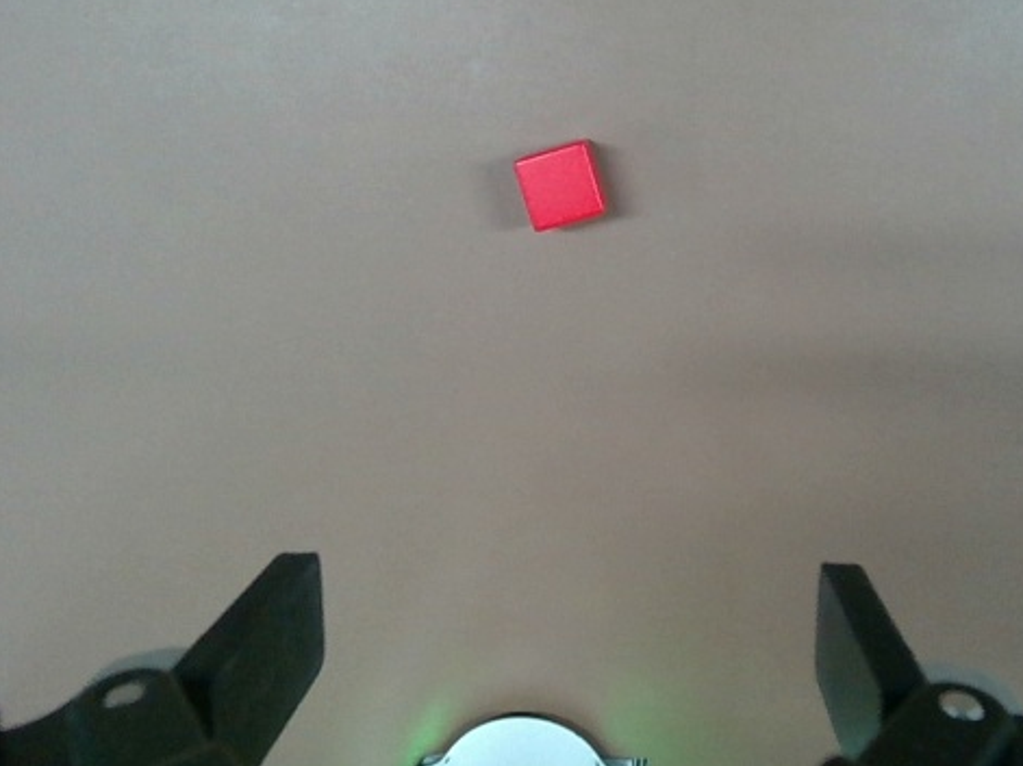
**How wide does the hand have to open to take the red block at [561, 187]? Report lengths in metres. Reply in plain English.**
I'd say 0.051 m.

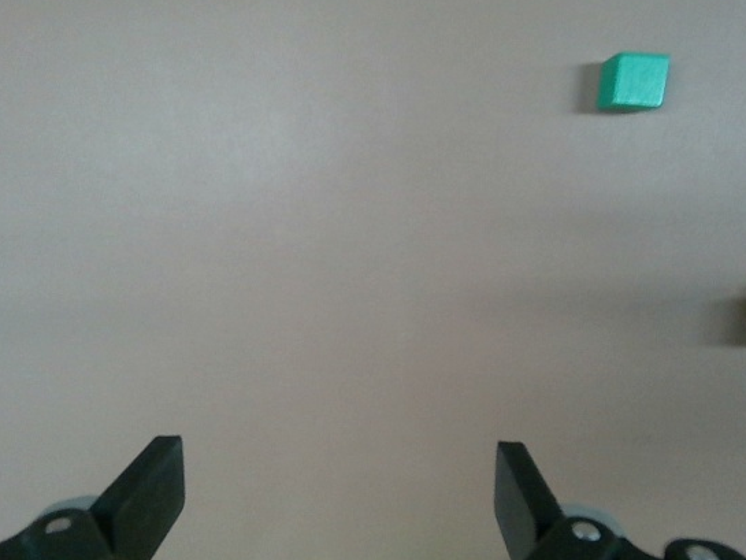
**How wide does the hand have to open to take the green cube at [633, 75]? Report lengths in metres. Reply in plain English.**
I'd say 0.062 m.

